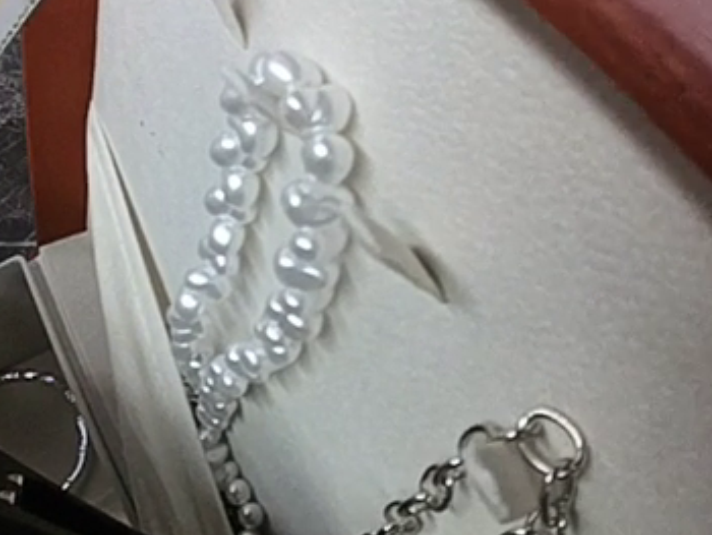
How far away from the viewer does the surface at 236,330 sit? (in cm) 12.2 centimeters
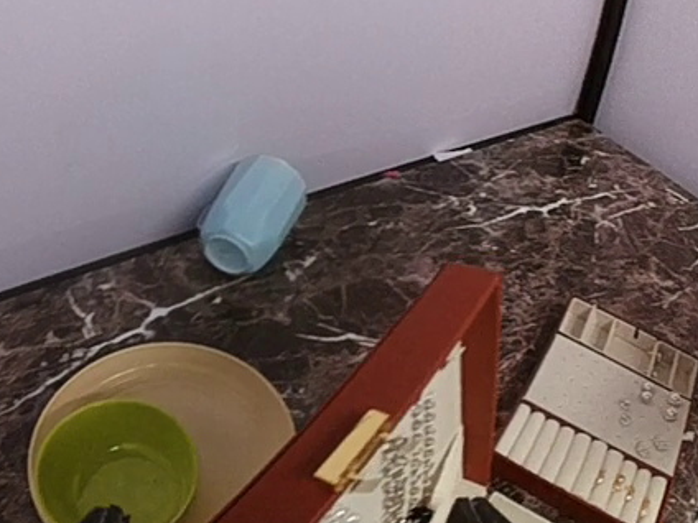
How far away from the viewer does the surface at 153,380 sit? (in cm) 43.4 centimeters
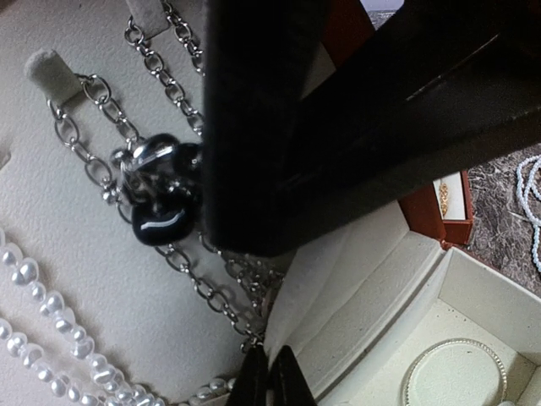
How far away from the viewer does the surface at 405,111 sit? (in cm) 3.7 centimeters
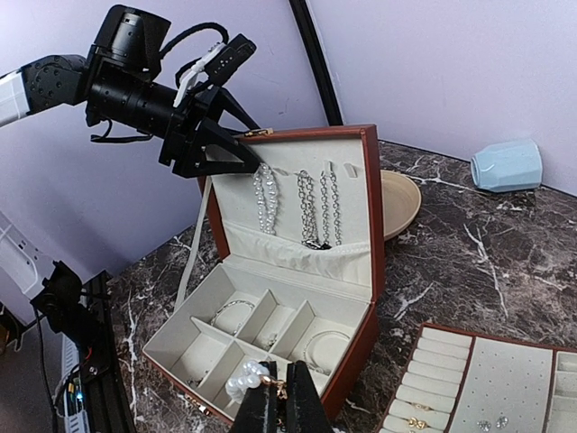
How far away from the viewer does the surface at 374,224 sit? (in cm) 26.7 centimeters
